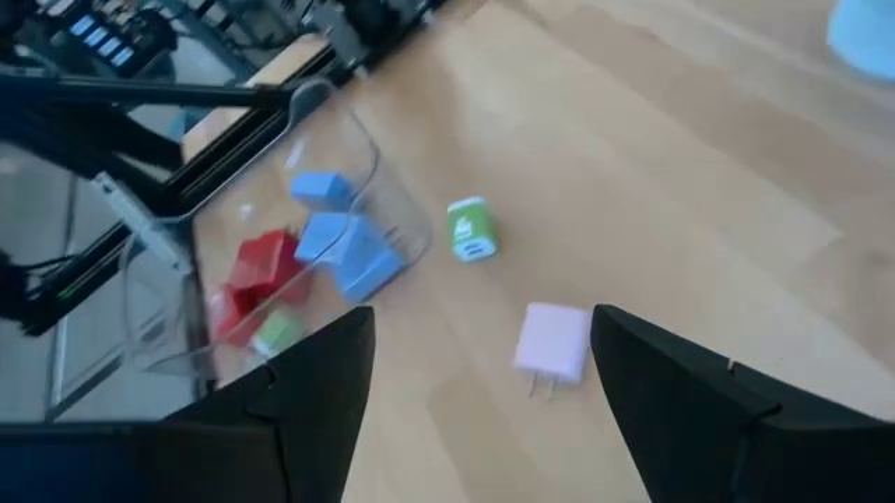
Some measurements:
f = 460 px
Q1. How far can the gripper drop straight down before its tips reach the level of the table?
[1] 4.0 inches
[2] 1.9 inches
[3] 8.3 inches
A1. 3

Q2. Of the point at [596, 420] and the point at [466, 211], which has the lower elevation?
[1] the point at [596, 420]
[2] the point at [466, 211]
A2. 1

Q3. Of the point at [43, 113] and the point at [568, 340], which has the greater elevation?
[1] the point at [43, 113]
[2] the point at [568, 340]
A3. 1

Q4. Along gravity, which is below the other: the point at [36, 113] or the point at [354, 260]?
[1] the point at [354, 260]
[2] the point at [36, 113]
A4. 1

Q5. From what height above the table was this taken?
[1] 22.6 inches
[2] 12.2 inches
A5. 2

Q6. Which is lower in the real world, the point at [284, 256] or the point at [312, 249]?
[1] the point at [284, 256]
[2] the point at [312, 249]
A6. 1

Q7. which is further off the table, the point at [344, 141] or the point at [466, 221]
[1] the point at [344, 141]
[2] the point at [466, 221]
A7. 2

